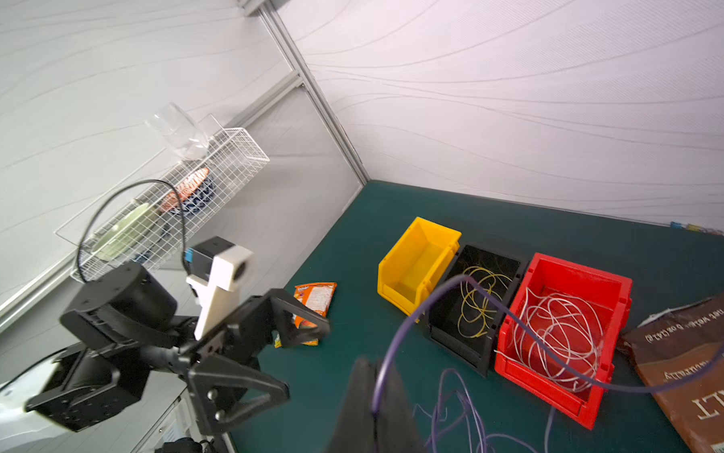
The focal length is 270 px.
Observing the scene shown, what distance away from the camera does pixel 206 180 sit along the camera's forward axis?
547 millimetres

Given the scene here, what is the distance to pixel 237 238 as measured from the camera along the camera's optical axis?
756mm

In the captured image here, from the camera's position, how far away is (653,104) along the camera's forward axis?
373 mm

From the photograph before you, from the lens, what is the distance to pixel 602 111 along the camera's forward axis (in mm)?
419

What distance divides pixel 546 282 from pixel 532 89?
0.315 meters

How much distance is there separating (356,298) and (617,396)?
1.554 feet

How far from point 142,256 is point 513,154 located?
76.0cm

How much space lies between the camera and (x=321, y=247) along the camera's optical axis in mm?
866

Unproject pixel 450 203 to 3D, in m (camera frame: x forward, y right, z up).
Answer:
(0.731, 0.243, 0.060)

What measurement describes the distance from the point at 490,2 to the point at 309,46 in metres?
0.525

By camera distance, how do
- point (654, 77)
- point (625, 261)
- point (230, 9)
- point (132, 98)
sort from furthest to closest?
point (230, 9), point (132, 98), point (625, 261), point (654, 77)

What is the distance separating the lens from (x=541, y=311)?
1.473 feet

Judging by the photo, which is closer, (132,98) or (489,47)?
(489,47)

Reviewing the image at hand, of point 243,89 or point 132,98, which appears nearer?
point 132,98

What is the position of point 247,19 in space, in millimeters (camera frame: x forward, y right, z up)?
(660, -282, 473)

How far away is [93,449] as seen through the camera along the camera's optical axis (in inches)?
25.80

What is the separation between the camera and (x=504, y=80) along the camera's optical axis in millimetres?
488

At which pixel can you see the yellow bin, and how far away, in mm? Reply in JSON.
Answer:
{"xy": [394, 272], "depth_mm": 601}
